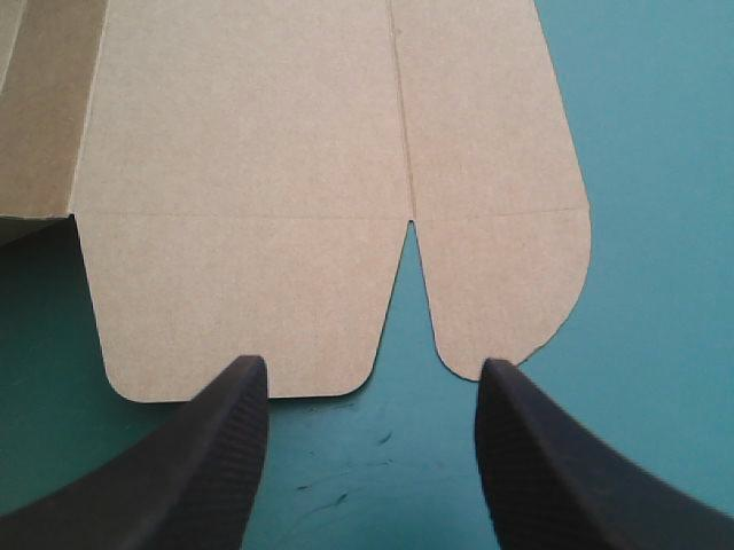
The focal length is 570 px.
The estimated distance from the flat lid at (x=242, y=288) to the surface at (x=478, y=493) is 5.9 inches.
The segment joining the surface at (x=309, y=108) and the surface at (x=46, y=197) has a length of 6.2 inches.
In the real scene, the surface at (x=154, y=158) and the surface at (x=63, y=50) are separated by 4.5 inches, point to point.
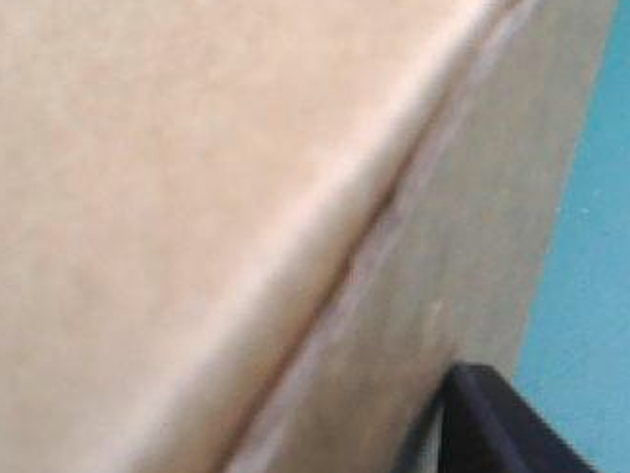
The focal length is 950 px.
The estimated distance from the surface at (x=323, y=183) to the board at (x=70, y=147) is 0.7 inches.
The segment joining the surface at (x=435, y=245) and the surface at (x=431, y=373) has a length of 1.1 inches.
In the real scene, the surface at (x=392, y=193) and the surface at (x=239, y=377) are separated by 0.8 inches, point to point.
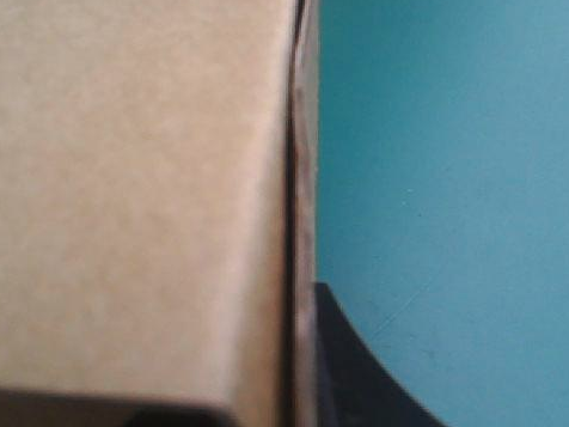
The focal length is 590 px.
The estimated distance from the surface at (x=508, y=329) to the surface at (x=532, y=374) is 0.7 inches.
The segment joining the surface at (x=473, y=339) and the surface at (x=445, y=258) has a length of 1.4 inches.
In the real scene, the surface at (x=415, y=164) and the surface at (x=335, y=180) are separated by 1.5 inches, point to point.
